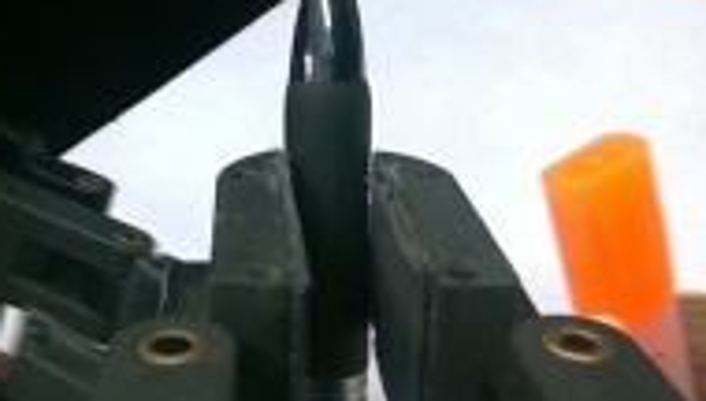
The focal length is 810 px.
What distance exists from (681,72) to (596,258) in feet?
0.85

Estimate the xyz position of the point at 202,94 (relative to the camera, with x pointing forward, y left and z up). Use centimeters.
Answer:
(51.5, 9.8, 6.9)

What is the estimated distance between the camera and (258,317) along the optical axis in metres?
0.07

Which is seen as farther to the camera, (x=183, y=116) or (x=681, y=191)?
(x=183, y=116)

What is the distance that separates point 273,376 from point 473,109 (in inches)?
14.59

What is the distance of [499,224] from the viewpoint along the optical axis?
0.36 metres

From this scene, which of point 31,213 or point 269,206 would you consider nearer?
point 269,206

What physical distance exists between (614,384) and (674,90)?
365 millimetres

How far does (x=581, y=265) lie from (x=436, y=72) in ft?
0.96

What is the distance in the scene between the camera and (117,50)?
1.34m

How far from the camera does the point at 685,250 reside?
0.33 metres

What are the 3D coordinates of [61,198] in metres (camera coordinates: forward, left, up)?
(0.145, 0.054, 0.000)

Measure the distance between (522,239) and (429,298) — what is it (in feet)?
0.94

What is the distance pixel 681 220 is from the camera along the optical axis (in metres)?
0.34

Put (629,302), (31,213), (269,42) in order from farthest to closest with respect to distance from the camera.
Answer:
(269,42) > (629,302) > (31,213)

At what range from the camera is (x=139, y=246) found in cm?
14.0

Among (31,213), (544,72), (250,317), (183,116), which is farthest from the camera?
(183,116)

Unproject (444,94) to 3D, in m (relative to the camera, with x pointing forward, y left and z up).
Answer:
(0.446, -0.048, 0.058)

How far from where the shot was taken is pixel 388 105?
453mm

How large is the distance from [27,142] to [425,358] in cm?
11.2

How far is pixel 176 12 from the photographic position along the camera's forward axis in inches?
56.18

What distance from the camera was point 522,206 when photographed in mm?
366

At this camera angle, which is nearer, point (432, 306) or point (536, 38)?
point (432, 306)
